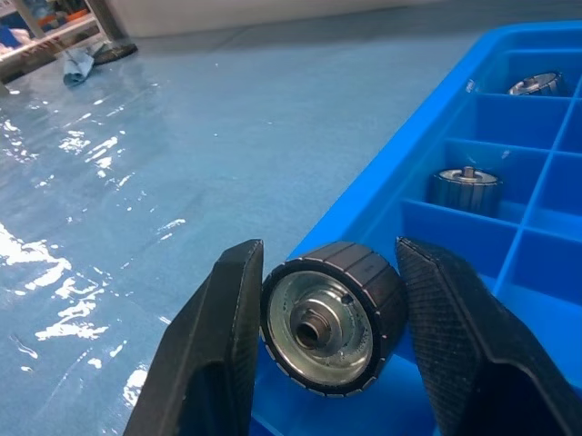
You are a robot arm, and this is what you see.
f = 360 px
- Find the depth of the metal roller at pixel (332, 315).
A. 0.091 metres
B. 0.173 metres
C. 0.047 metres
- A. 0.091 metres
- Camera-to-spot at (87, 300) range?
A. 0.227 metres
B. 0.112 metres
- A. 0.227 metres
- Of the spot at (463, 340) and the spot at (188, 114), which one is farther from the camera?
A. the spot at (188, 114)
B. the spot at (463, 340)
- A. the spot at (188, 114)
- How far is the spot at (112, 168) from me, looking through this camera?
A. 0.368 metres
B. 0.254 metres
- A. 0.368 metres
